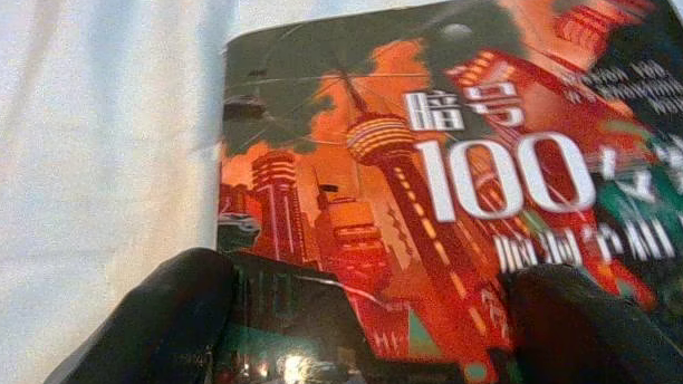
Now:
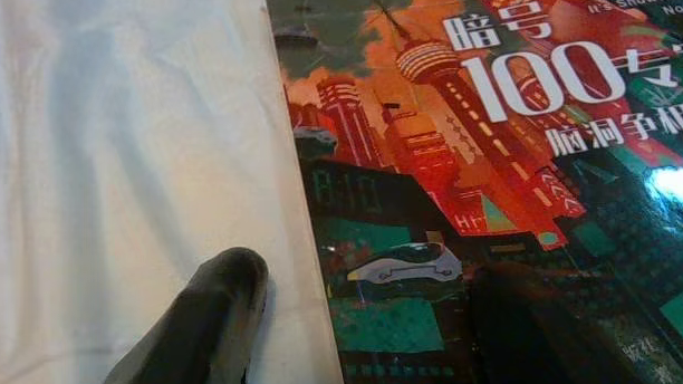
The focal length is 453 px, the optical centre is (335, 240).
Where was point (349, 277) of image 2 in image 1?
moved
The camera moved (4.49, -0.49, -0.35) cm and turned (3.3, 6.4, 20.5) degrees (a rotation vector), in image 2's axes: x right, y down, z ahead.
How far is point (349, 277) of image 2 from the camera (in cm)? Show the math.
Same point in image 1: it moved, so can't triangulate
Depth by eye: about 10.7 cm
